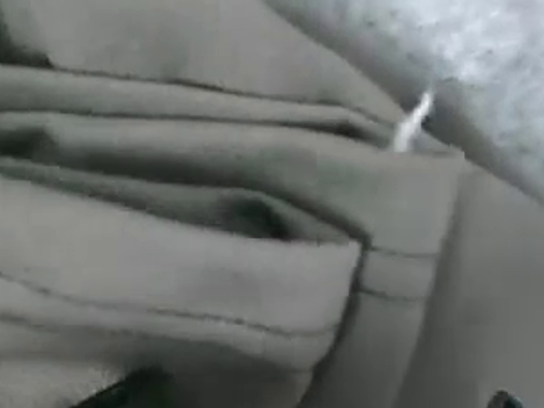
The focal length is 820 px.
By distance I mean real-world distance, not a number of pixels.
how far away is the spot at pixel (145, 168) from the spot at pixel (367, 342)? 2.2in
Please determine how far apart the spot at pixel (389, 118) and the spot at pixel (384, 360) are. 1.8in
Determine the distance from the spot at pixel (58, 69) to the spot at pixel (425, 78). 2.6in
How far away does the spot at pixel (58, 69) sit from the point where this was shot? 5.9in
